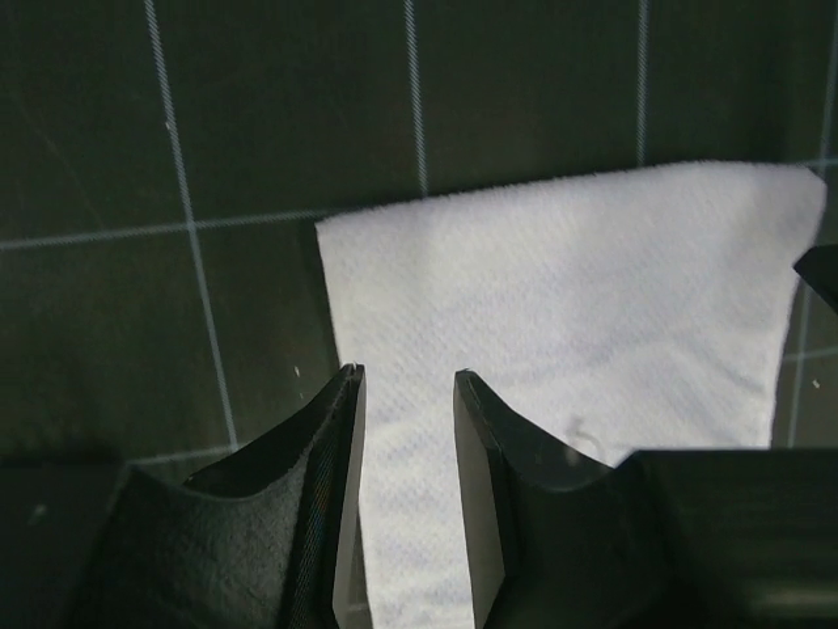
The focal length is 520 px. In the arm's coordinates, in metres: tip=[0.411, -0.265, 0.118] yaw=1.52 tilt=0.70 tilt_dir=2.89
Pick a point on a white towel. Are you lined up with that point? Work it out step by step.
White towel: pixel (618, 302)
Going straight down, the gripper lands at: (374, 315)
Gap right in the picture ≈ 0.127 m
Gap up in the picture ≈ 0.003 m
Picture right, in the arm's axes = (cos(yaw), sin(yaw)) = (cos(1.52), sin(1.52)) = (0.051, 0.999)
Picture up, in the arm's axes = (-sin(yaw), cos(yaw)) = (-0.999, 0.051)
Move = gap right × picture right + gap up × picture up = 0.127 × (0.051, 0.999) + 0.003 × (-0.999, 0.051) = (0.003, 0.127) m
Goal = tip + move = (0.411, -0.265) + (0.003, 0.127) = (0.414, -0.138) m
Distance to move = √(0.003² + 0.127²) = 0.127 m
Lined up (within 0.02 m)? 0.127 ≥ 0.02, so no
